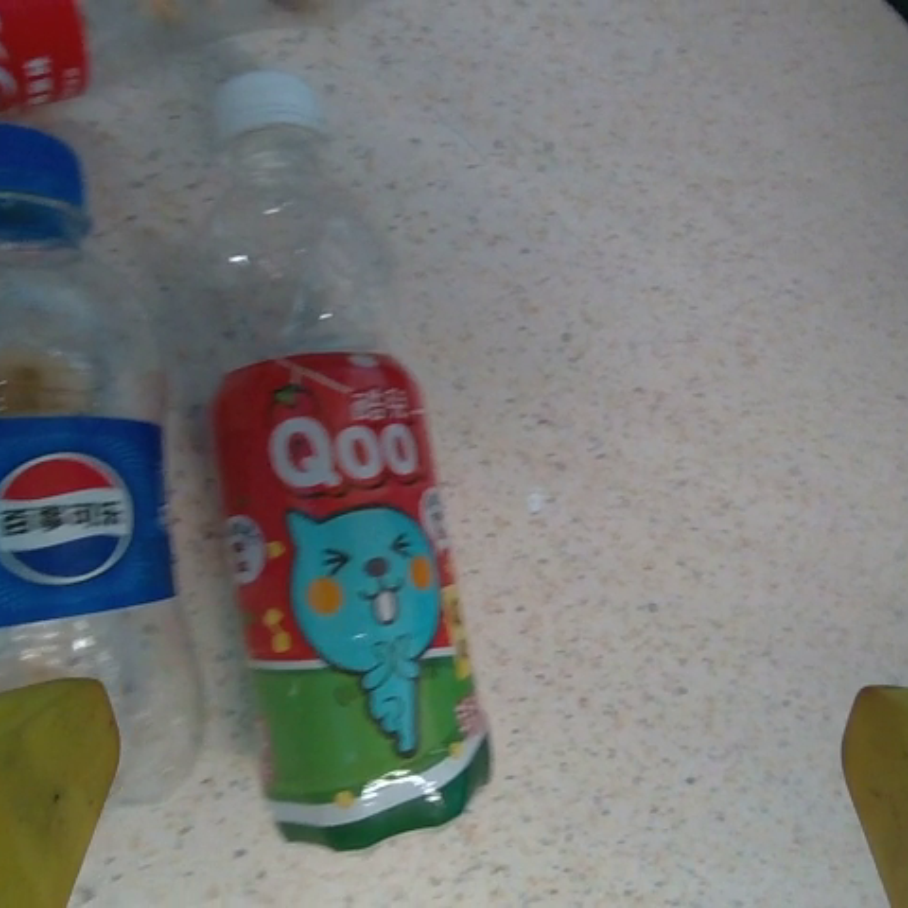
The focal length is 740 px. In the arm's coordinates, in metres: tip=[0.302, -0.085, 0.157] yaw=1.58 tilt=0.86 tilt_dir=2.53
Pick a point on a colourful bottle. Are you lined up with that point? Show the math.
Colourful bottle: at (364, 681)
Going straight down, the gripper lands at: (200, 652)
Error right in the image ≈ 0.024 m
Error up in the image ≈ -0.004 m
Image right, in the arm's axes = (cos(yaw), sin(yaw)) = (cos(1.58), sin(1.58)) = (-0.009, 1.000)
Image up, in the arm's axes = (-sin(yaw), cos(yaw)) = (-1.000, -0.009)
Move = error right × image right + error up × image up = 0.024 × (-0.009, 1.000) + (-0.004) × (-1.000, -0.009) = (0.004, 0.024) m
Target = tip + move = (0.302, -0.085) + (0.004, 0.024) = (0.306, -0.061) m
Length of the move = √(0.004² + 0.024²) = 0.024 m
Lined up (within 0.02 m)? 0.024 ≥ 0.02, so no
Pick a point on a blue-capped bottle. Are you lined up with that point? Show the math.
Blue-capped bottle: at (23, 453)
Going straight down, the gripper lands at: (200, 652)
Error right in the image ≈ -0.052 m
Error up in the image ≈ 0.044 m
Image right, in the arm's axes = (cos(yaw), sin(yaw)) = (cos(1.58), sin(1.58)) = (-0.009, 1.000)
Image up, in the arm's axes = (-sin(yaw), cos(yaw)) = (-1.000, -0.009)
Move = error right × image right + error up × image up = -0.052 × (-0.009, 1.000) + 0.044 × (-1.000, -0.009) = (-0.044, -0.052) m
Target = tip + move = (0.302, -0.085) + (-0.044, -0.052) = (0.258, -0.137) m
Length of the move = √((-0.044)² + (-0.052)²) = 0.068 m
Lined up (within 0.02 m)? 0.068 ≥ 0.02, so no
